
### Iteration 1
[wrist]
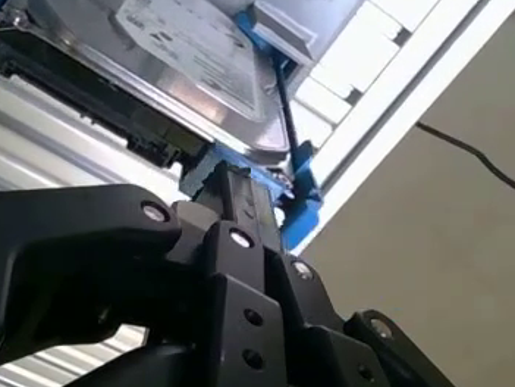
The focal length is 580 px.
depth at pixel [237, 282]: 9.6 centimetres

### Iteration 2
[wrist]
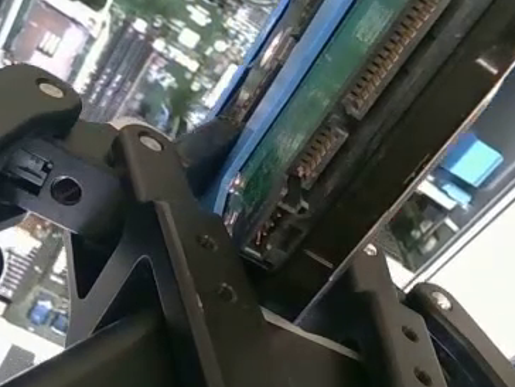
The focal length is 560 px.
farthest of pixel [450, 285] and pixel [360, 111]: pixel [450, 285]
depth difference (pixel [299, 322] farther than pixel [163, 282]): 3.4 centimetres
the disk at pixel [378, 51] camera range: 9.6 centimetres
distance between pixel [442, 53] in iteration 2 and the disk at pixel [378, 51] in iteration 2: 1.0 centimetres

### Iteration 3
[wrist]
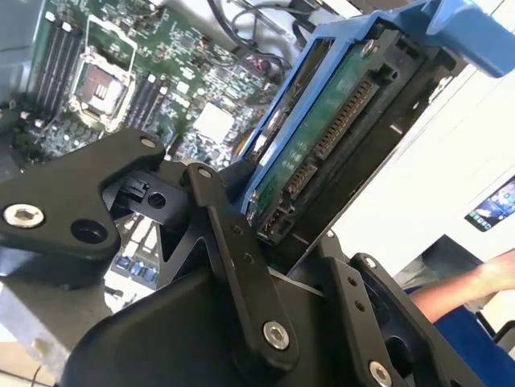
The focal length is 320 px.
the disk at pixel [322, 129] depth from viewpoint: 9.9 centimetres
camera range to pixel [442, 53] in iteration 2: 9.2 centimetres
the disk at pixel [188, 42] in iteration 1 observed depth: 21.3 centimetres
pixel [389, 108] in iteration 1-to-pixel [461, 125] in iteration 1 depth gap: 91.6 centimetres
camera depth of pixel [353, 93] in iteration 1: 33.5 centimetres
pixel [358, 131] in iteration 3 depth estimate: 9.3 centimetres
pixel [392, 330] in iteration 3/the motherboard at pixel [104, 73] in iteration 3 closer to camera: pixel [392, 330] in iteration 3
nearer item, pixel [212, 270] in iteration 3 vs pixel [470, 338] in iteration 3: pixel [212, 270] in iteration 3
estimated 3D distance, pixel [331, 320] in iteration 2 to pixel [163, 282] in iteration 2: 4.3 centimetres
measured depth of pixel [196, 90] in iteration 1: 18.3 centimetres
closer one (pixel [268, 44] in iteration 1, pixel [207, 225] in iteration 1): pixel [207, 225] in iteration 1
